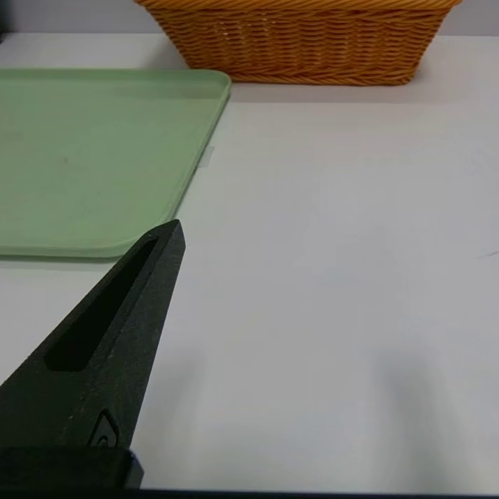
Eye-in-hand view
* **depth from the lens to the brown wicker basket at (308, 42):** 410 mm
